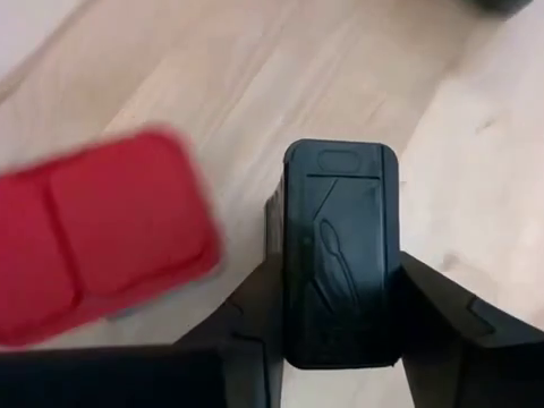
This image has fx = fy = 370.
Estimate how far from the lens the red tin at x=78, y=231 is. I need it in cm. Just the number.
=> 10.2
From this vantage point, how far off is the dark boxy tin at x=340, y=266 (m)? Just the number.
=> 0.090
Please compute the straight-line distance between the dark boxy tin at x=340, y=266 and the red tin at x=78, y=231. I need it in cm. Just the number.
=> 7.0
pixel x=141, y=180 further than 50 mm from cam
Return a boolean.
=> True
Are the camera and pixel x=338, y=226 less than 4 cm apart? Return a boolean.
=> False
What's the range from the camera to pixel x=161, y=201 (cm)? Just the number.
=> 10.6
